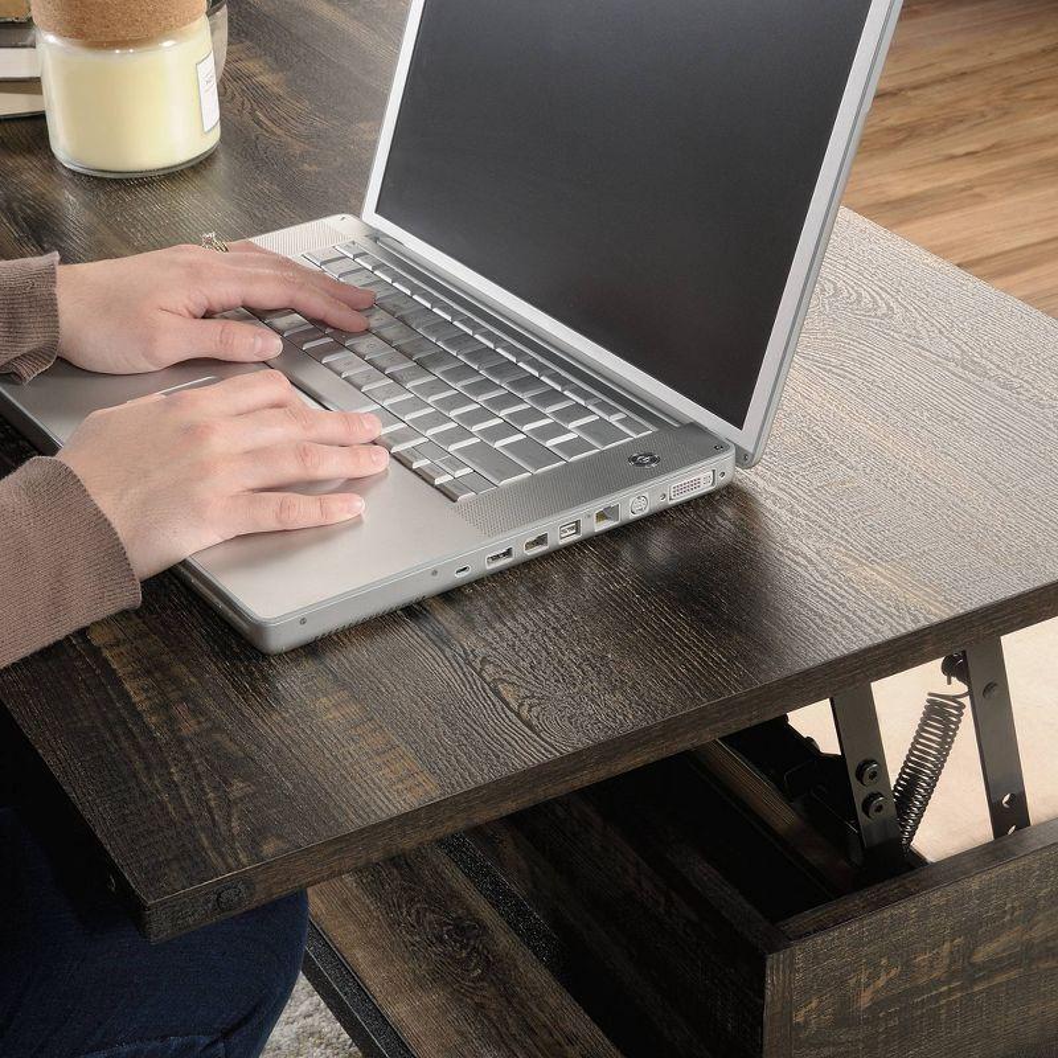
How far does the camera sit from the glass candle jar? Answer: Around 1.51 m
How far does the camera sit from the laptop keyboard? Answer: Around 1.23 m
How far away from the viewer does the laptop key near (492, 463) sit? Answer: Around 1.16 m
